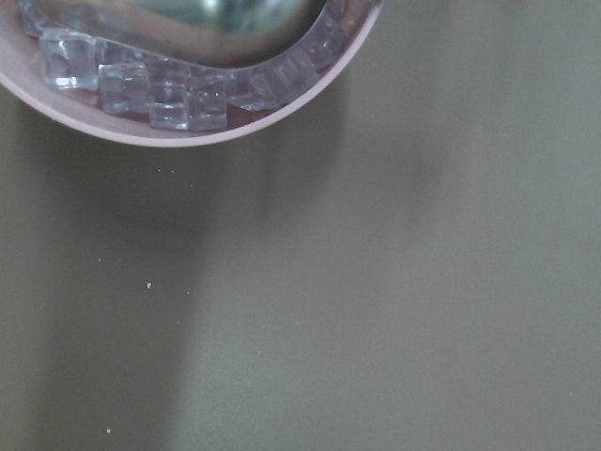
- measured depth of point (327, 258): 29.0 centimeters
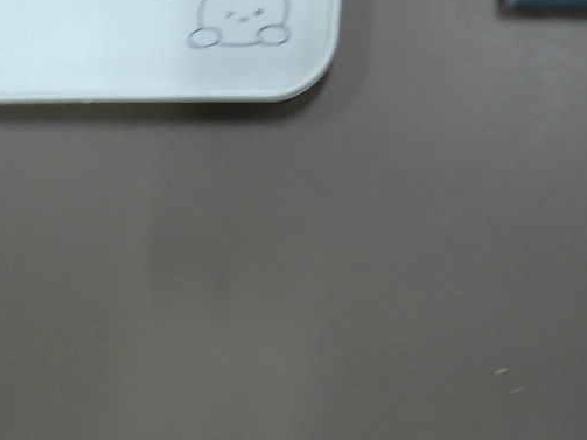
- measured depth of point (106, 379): 30.1 centimeters
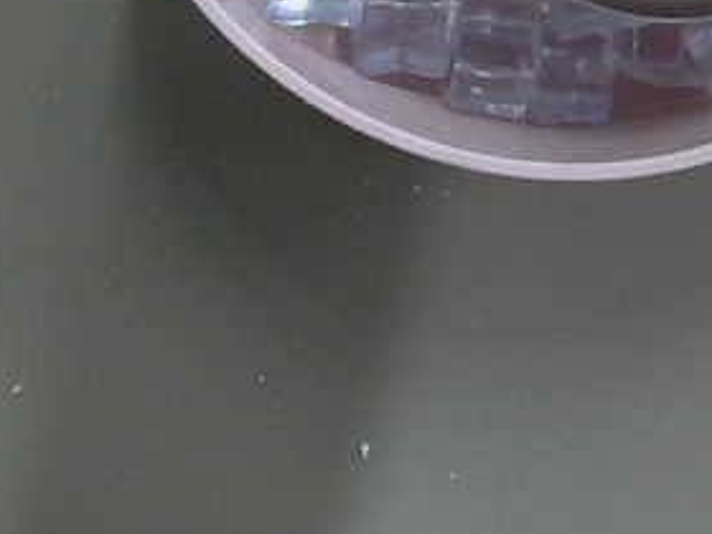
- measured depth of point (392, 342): 33.8 centimeters
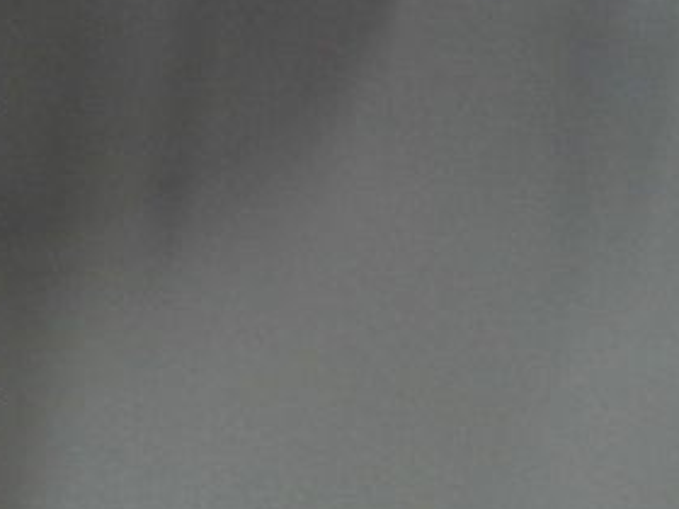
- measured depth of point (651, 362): 28.6 centimeters
